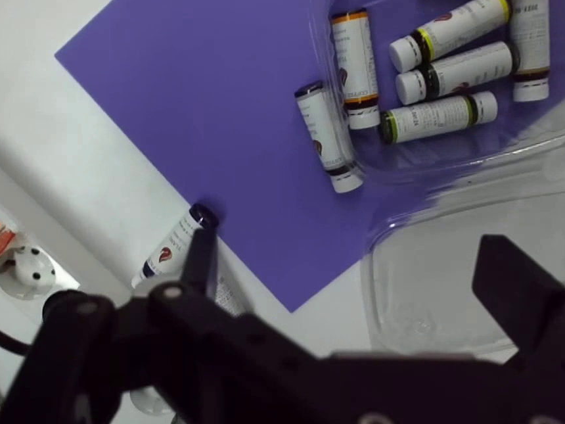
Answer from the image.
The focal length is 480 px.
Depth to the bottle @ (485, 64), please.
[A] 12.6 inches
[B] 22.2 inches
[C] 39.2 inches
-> A
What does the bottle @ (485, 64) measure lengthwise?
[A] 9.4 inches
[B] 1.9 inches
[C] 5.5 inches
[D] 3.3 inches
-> D
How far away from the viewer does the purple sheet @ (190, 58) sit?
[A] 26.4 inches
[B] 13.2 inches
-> B
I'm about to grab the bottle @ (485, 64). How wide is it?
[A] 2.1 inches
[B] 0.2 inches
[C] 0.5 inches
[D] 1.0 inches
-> D
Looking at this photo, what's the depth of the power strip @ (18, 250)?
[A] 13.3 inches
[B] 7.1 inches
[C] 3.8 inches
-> A
